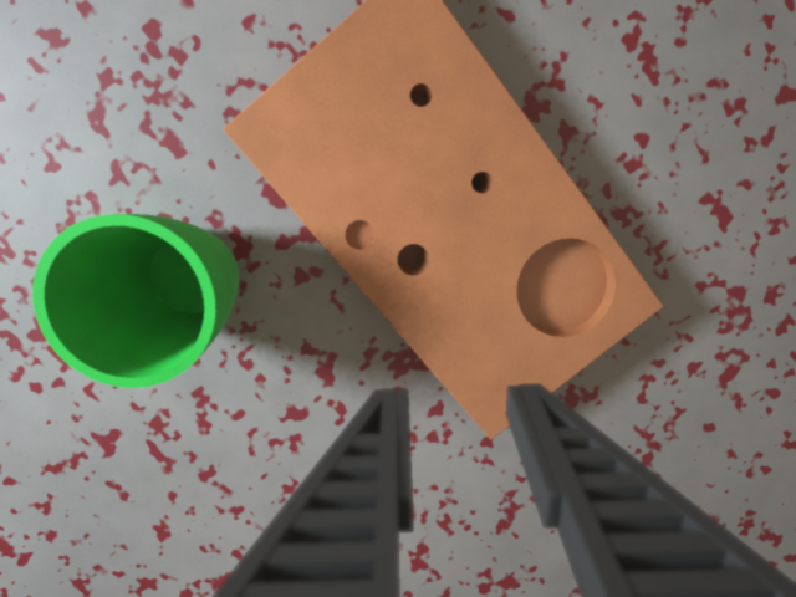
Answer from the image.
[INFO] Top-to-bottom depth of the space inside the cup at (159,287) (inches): 2.5 inches
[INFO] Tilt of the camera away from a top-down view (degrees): 12°
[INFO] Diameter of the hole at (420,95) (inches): 0.4 inches
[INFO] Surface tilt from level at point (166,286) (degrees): 0°
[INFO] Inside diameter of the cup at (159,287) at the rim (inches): 2.1 inches
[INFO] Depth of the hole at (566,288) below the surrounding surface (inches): 0.3 inches
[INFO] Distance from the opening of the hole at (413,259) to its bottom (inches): 0.7 inches
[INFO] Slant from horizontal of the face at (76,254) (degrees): 87°
